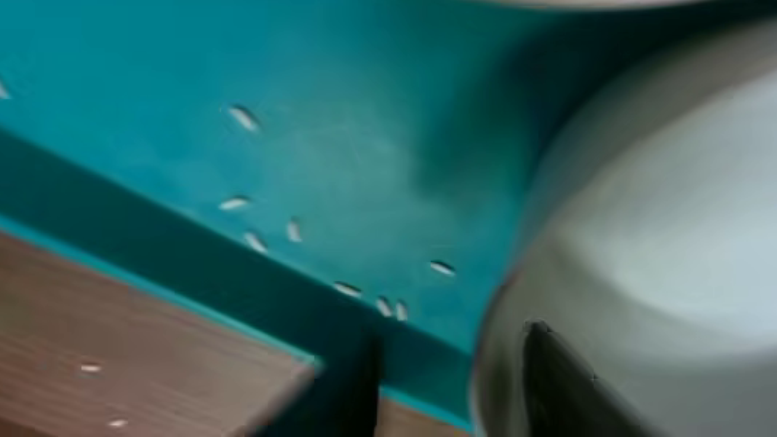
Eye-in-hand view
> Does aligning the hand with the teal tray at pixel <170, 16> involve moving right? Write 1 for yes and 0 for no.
0
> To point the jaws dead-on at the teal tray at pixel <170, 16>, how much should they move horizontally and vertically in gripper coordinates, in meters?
0.060 meters left, 0.060 meters up
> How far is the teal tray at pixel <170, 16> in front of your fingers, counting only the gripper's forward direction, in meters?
0.033 meters
